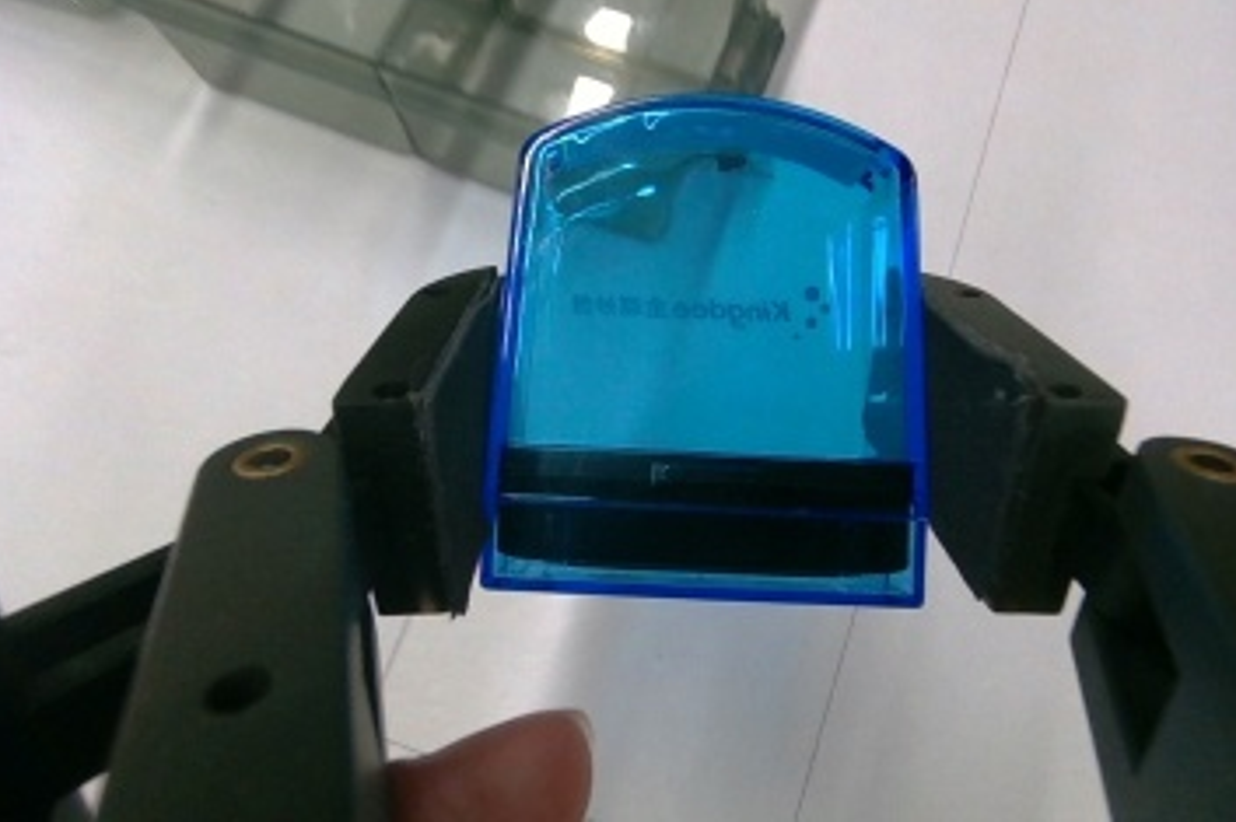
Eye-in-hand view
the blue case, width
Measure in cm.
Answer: Width-wise, the blue case comes in at 4.6 cm.
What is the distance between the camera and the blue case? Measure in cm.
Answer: The blue case has a depth from the camera of 8.0 cm.
